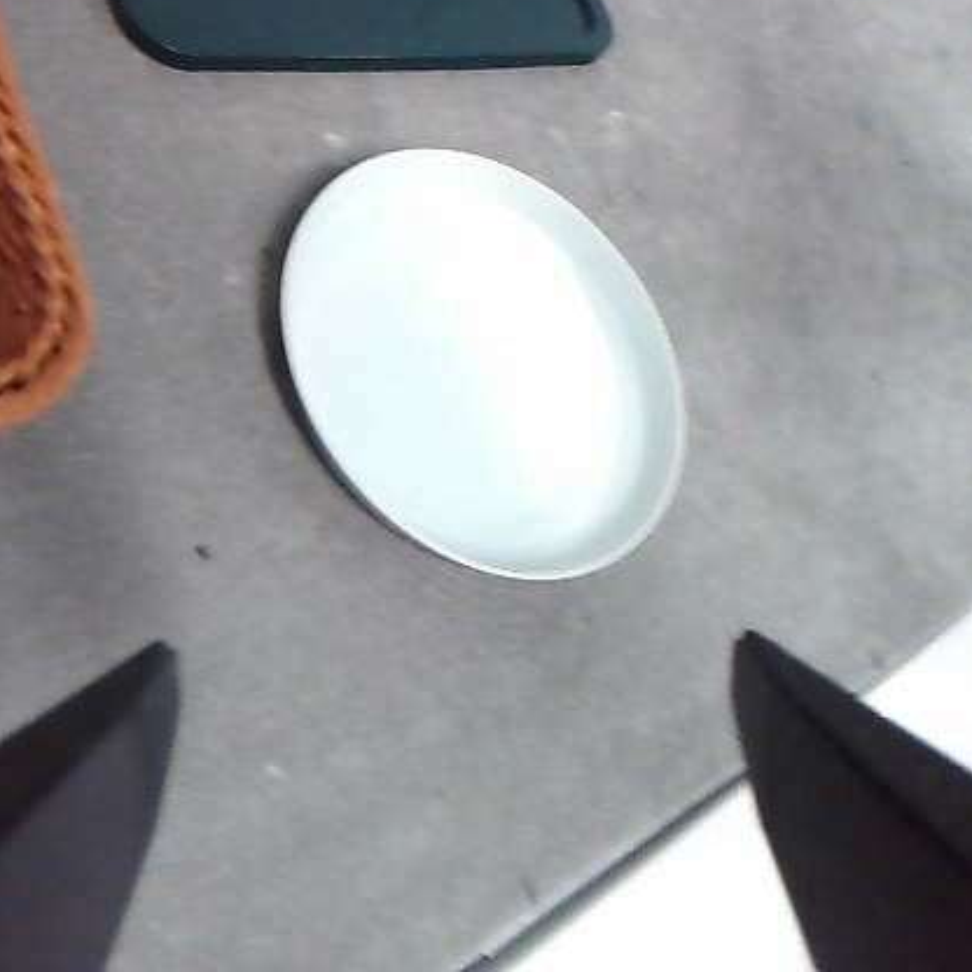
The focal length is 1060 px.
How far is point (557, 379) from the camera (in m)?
0.457
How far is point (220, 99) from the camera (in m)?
0.425
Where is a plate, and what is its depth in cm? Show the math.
Location: (482, 356)
Opposite edges: (313, 198), (648, 533)
Span in the image = sqrt((648 - 313)**2 + (533 - 198)**2) = 474 px
Real span ~ 19.1 cm
Distance from the camera = focal length * real span / span in the image = 1060 * 19.1 / 474 = 42.7 cm
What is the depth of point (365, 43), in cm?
47.2
